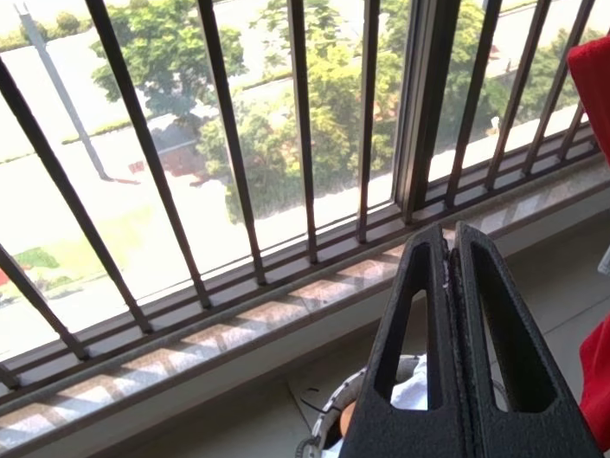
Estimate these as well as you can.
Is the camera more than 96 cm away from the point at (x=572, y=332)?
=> yep
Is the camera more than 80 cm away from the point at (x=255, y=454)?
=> yep
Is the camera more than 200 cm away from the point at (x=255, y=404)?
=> nope
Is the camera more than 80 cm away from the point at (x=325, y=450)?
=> yep
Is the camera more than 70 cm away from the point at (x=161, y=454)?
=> yep
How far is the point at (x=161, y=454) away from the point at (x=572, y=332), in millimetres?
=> about 1194 mm
